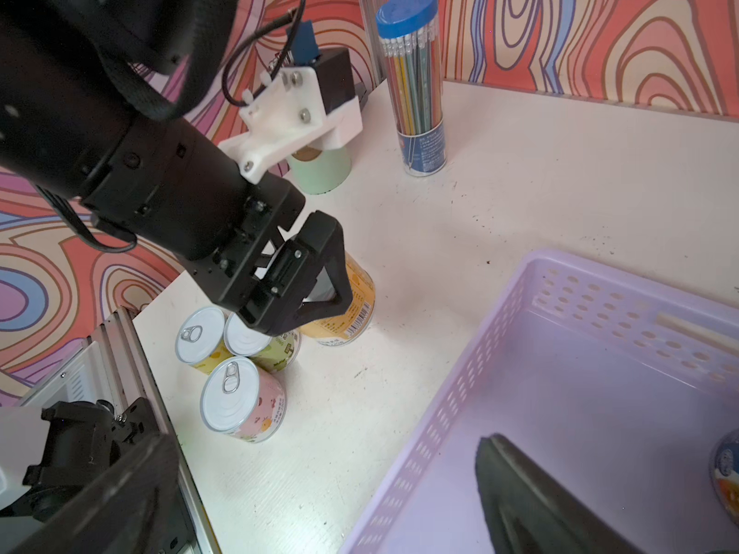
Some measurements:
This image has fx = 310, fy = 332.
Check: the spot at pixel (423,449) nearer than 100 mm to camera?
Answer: No.
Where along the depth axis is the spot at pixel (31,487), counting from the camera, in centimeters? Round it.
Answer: 22
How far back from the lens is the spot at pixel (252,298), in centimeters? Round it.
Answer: 16
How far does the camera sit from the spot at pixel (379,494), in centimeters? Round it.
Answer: 22
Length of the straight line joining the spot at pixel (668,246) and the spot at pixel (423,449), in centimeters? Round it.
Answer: 32
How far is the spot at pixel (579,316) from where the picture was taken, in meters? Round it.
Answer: 0.32
